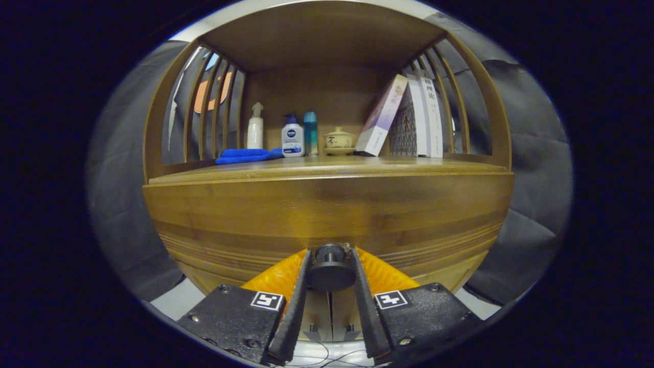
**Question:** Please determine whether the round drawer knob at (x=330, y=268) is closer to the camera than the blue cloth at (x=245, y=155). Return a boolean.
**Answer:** true

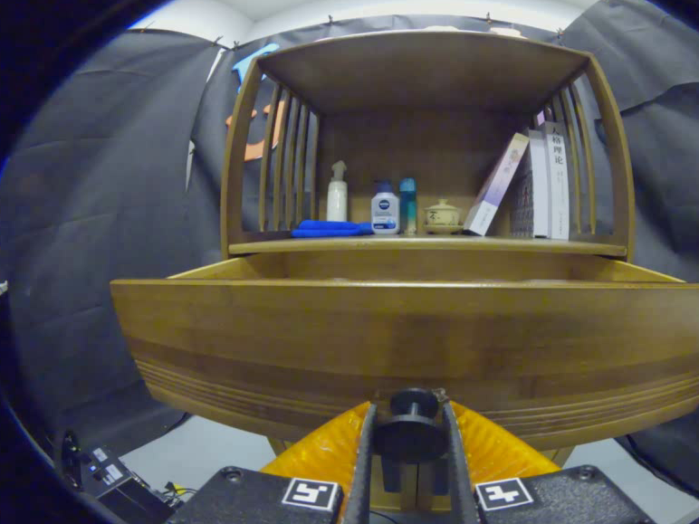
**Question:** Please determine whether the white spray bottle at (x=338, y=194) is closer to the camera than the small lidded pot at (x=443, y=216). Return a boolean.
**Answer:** false

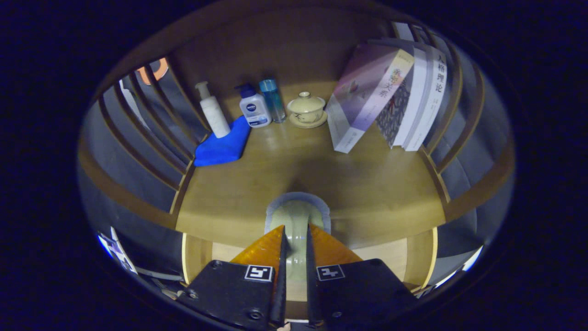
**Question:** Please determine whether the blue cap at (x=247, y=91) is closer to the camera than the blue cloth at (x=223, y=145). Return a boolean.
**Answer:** true

